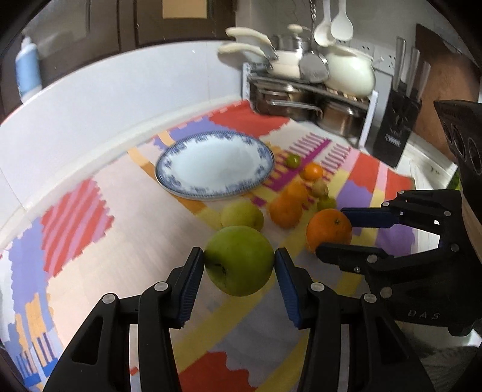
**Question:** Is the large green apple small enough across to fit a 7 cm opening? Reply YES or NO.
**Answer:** YES.

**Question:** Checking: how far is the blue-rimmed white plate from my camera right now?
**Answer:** 33.3 cm.

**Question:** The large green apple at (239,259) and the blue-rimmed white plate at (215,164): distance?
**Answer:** 25.4 cm.

